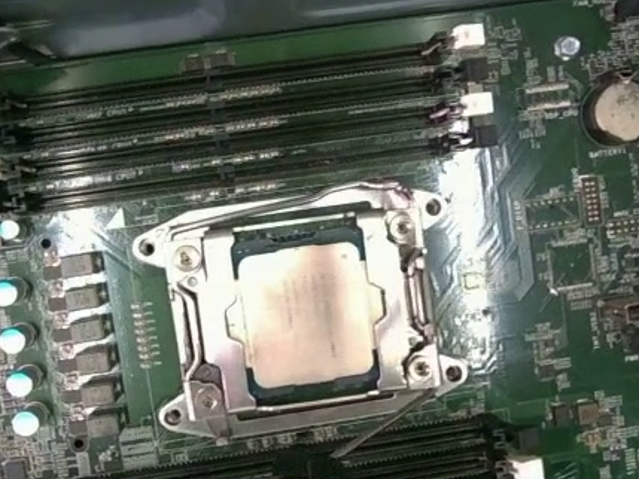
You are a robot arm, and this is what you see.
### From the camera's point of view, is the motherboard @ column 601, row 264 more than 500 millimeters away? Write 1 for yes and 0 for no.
0

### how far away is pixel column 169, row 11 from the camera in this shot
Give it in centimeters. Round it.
17 centimeters

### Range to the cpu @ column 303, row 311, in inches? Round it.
7 inches

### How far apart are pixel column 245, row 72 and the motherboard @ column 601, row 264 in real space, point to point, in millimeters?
138 millimeters

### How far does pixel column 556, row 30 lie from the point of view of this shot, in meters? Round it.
0.21 meters

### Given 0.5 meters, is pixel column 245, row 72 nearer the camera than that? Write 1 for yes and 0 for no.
1

